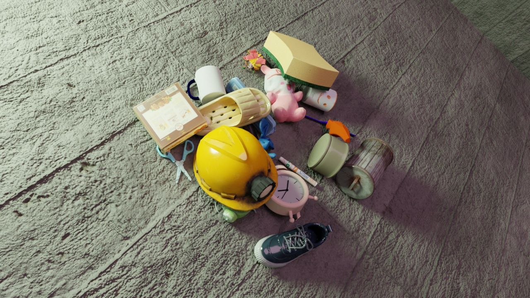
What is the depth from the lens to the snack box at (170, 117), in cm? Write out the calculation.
Edges: (147, 131), (192, 102)
Actual size parallel to the image plane ≈ 14.6 cm
Size in the image = √((192 - 147)² + (131 - 102)²) = 54 px
Focal length ≈ 380 px
Depth = focal length · actual size / size in the image = 380 · 14.6 / 54 = 102.7 cm
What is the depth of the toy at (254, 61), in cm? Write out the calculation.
Edges: (243, 59), (266, 59)
Actual size parallel to the image plane ≈ 7.8 cm
Size in the image = 266 - 243 = 23 px
Depth = focal length · actual size / size in the image = 380 · 7.8 / 23 = 128.9 cm
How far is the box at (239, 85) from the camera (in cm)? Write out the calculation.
Edges: (229, 81), (272, 133)
Actual size parallel to the image plane ≈ 21.8 cm
Size in the image = √((272 - 229)² + (133 - 81)²) = 67 px
Depth = focal length · actual size / size in the image = 380 · 21.8 / 67 = 123.6 cm
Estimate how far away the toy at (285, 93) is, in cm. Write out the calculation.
Edges: (265, 64), (285, 122)
Actual size parallel to the image plane ≈ 20.5 cm
Size in the image = √((285 - 265)² + (122 - 64)²) = 61 px
Depth = focal length · actual size / size in the image = 380 · 20.5 / 61 = 127.7 cm
